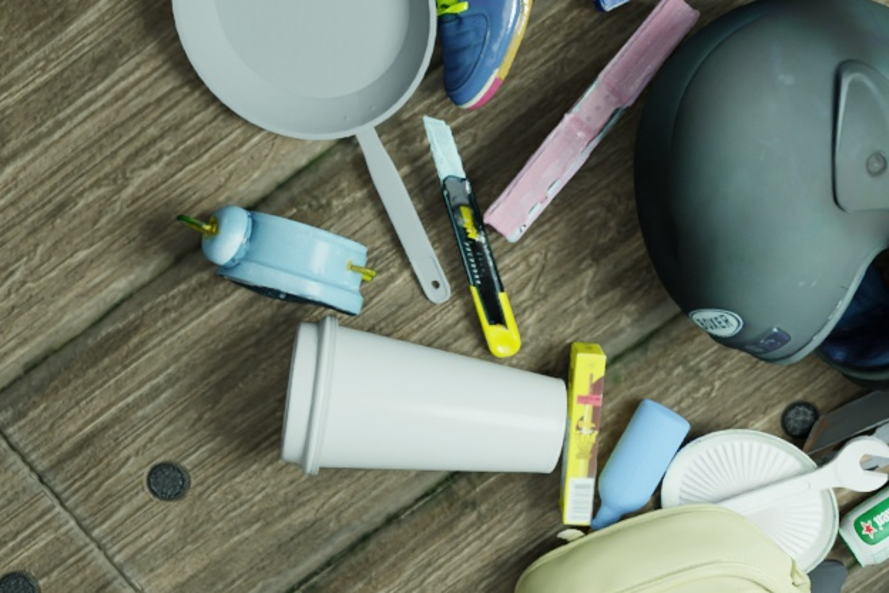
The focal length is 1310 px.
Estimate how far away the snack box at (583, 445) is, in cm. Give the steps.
Edges: (589, 342), (574, 526)
True size parallel to the image plane ≈ 15.8 cm
Size in the image = √((589 − 574)² + (526 − 342)²) = 185 px
Distance from the camera = focal length × true size ÷ size in the image = 1310 × 15.8 ÷ 185 = 111.9 cm
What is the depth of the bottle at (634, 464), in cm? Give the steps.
Edges: (667, 407), (598, 530)
True size parallel to the image plane ≈ 12.3 cm
Size in the image = √((667 − 598)² + (530 − 407)²) = 141 px
Distance from the camera = focal length × true size ÷ size in the image = 1310 × 12.3 ÷ 141 = 114.3 cm
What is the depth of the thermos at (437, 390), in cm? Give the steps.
Edges: (287, 388), (567, 426)
True size parallel to the image plane ≈ 23.3 cm
Size in the image = √((567 − 287)² + (426 − 388)²) = 283 px
Distance from the camera = focal length × true size ÷ size in the image = 1310 × 23.3 ÷ 283 = 107.9 cm
